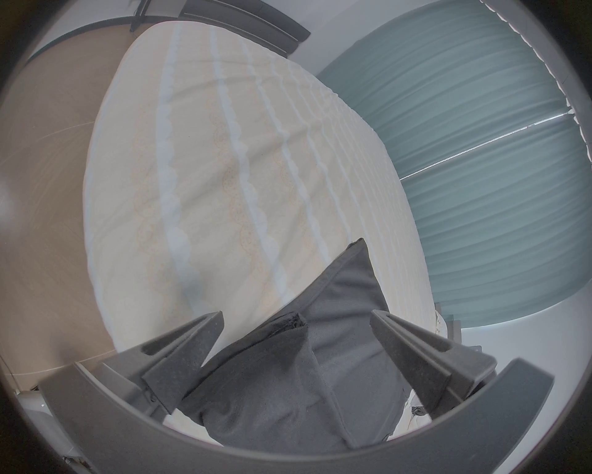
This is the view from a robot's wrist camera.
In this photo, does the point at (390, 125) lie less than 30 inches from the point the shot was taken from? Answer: no
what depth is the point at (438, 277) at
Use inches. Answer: 48.6 inches
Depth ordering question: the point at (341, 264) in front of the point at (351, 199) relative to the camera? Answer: yes
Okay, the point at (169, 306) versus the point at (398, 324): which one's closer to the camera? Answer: the point at (398, 324)
